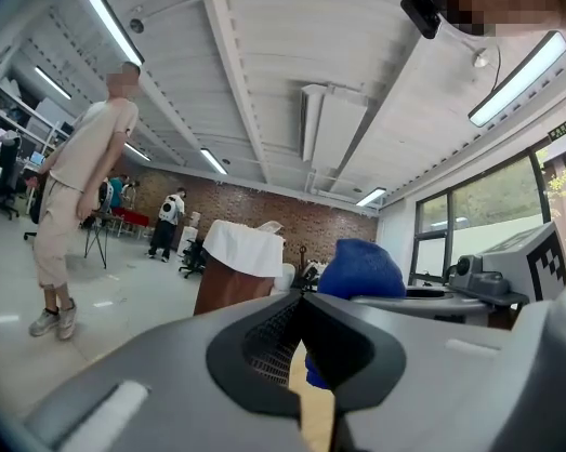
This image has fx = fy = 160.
Tell me the distance from the viewpoint to the surface at (438,162). Report lengths in m.
approx. 1.96 m
Depth estimate for the surface at (411,160), please. Report lengths in m.
approx. 2.21 m
Can you tell how far the surface at (442,194) is from the camera? Report lengths in m.
approx. 2.24 m
Which is closest to the camera between the surface at (188,165) and the surface at (415,229)?
the surface at (415,229)
What's the distance from my viewpoint to the surface at (354,100)? Report lengths in m.
approx. 1.36 m
is the surface at (241,211) further away than 3 m from cam
Reply YES or NO.
YES
